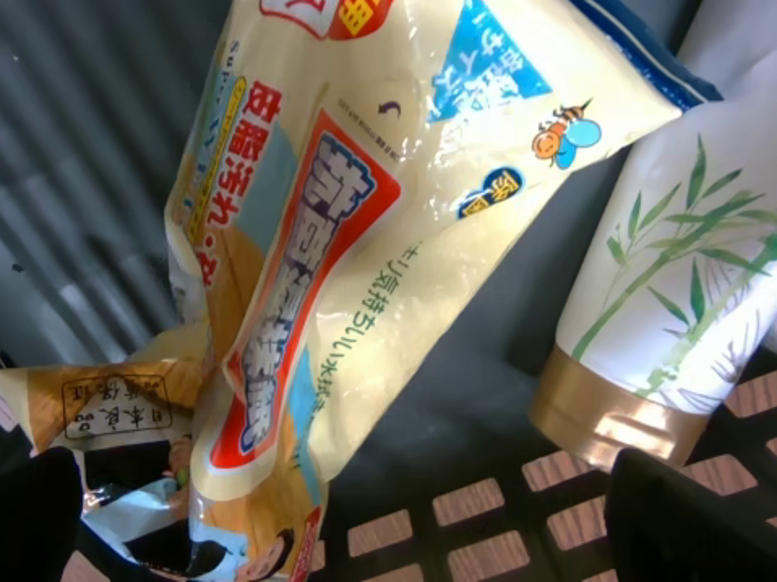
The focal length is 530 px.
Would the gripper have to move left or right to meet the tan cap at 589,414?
Confirmed: right.
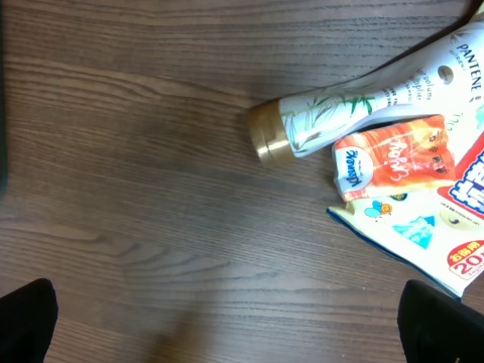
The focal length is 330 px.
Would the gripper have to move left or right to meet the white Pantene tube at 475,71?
Confirmed: right.
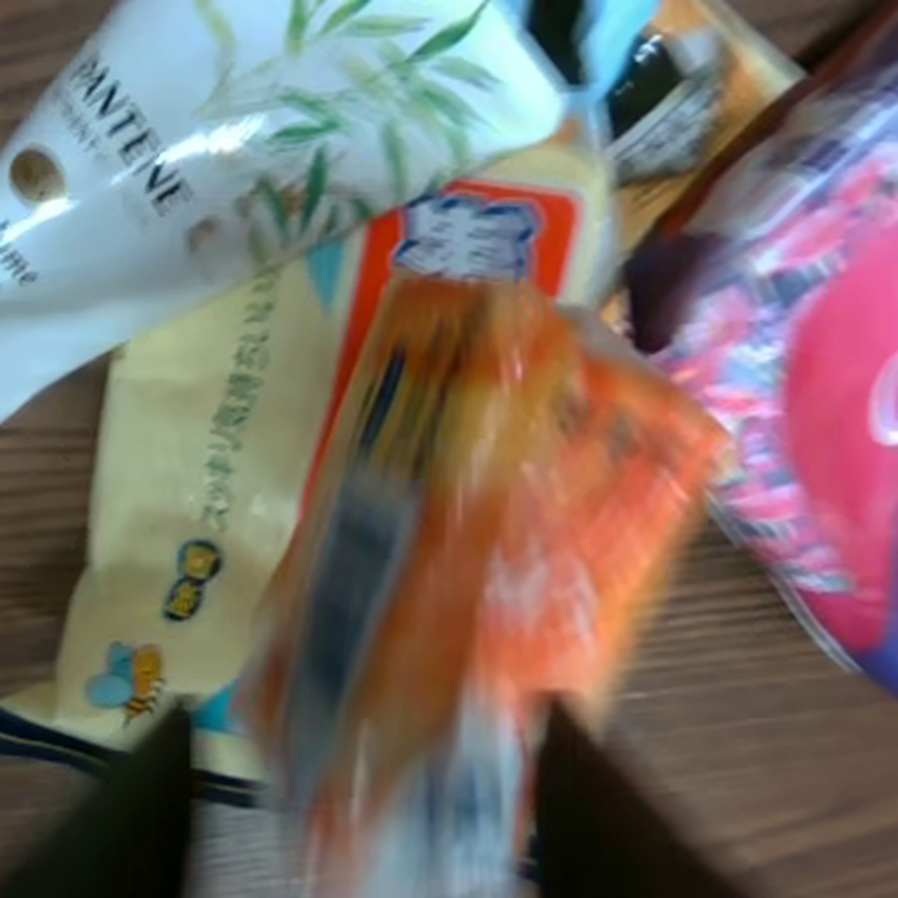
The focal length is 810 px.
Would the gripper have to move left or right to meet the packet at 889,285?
Confirmed: right.
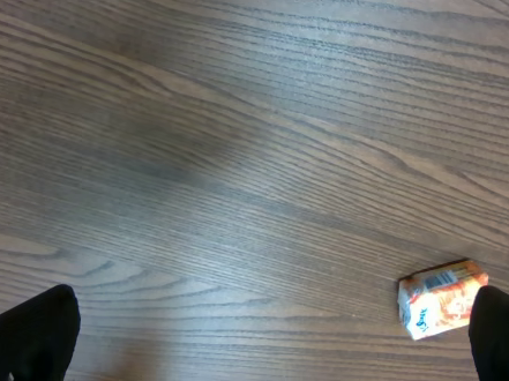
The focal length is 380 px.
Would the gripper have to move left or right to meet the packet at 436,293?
Confirmed: right.
